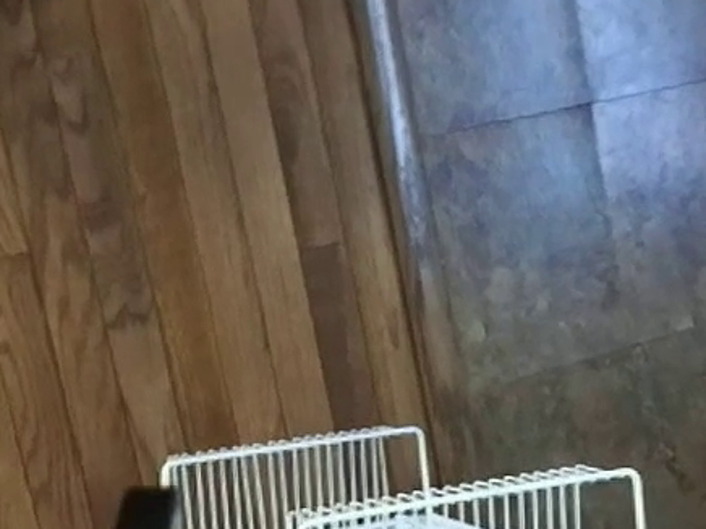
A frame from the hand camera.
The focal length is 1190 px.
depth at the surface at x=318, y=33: 1.32 meters.
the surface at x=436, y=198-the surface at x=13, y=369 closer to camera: The surface at x=13, y=369.
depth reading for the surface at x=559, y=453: 1.44 meters.
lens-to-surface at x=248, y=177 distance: 1.29 meters.
